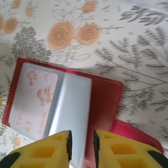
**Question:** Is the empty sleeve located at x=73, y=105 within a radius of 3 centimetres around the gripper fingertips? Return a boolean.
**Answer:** false

